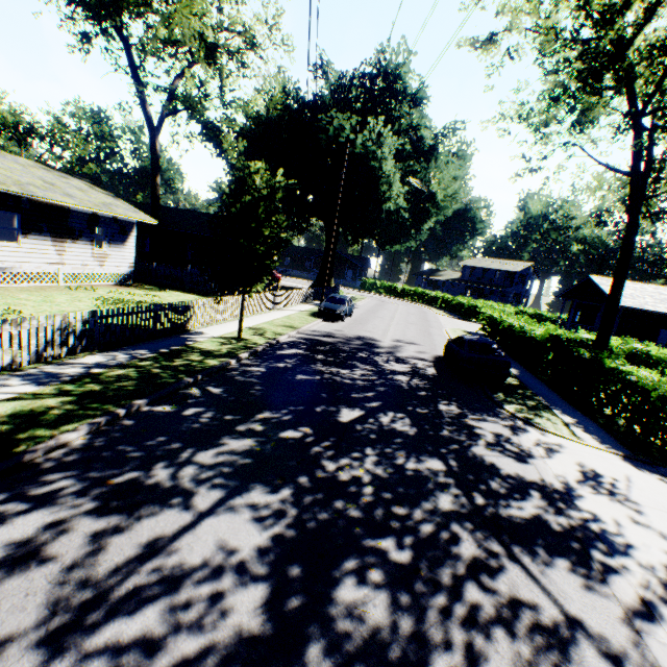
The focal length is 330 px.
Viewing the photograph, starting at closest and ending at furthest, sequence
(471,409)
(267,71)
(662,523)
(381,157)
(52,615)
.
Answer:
(52,615)
(662,523)
(471,409)
(381,157)
(267,71)

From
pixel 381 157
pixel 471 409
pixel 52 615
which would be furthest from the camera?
pixel 381 157

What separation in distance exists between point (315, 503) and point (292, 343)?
1025cm

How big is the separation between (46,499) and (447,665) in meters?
5.36

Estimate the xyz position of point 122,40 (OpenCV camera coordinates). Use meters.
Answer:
(-14.86, -20.66, 23.48)

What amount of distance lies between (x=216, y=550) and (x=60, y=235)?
69.2 ft

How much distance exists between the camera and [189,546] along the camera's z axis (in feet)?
13.9

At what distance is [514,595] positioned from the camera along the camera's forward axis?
4332 mm

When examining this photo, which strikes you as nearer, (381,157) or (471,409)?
(471,409)

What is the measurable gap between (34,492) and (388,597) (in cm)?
498

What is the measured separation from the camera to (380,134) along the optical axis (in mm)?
35344

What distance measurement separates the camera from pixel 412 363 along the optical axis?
50.4 feet

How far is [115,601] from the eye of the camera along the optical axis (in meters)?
3.47

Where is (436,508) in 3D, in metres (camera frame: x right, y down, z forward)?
(1.77, 3.02, 5.76)

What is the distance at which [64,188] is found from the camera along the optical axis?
62.4 ft

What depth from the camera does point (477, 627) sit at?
12.6ft

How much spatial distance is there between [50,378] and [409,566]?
8.55 m

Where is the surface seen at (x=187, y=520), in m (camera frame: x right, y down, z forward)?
(-2.03, 2.60, 4.63)

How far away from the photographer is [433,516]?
5543 mm

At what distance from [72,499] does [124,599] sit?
1.91m

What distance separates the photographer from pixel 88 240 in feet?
65.1

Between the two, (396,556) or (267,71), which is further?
(267,71)

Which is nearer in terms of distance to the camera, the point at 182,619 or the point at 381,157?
the point at 182,619
